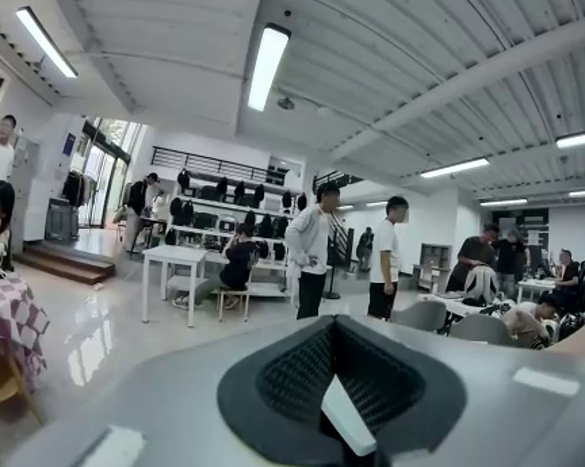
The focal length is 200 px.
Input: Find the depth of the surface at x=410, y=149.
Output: 2.96 m
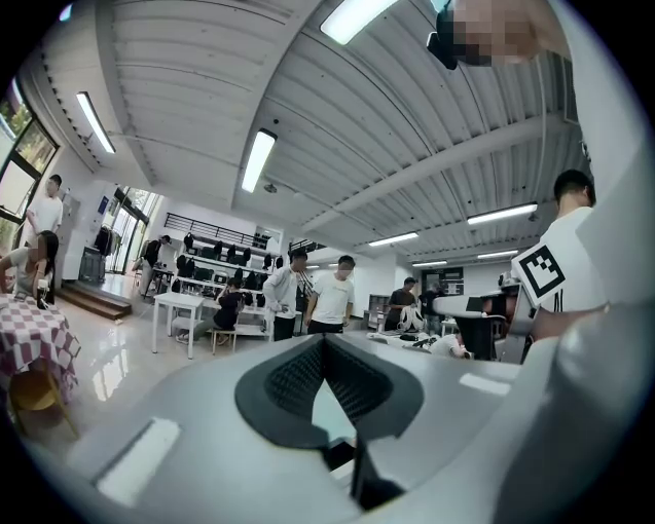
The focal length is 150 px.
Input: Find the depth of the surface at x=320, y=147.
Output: 1.71 m
